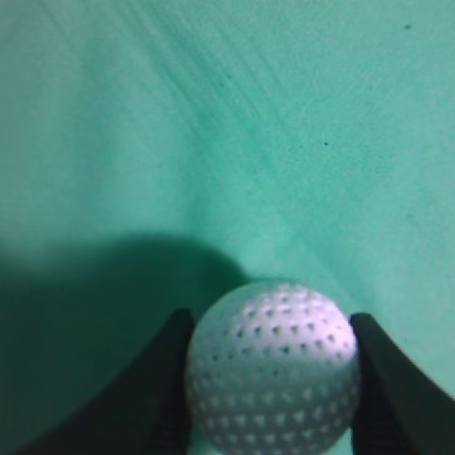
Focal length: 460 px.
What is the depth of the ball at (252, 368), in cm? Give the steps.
Real size ~ 3.6 cm
Endpoints: (186, 368), (358, 368)
Apparent size = 358 - 186 = 172 px
Depth = focal length * real size / apparent size = 460 * 3.6 / 172 = 9.6 cm
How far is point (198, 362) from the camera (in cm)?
9.6
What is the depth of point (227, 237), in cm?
14.7
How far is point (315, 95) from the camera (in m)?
0.151
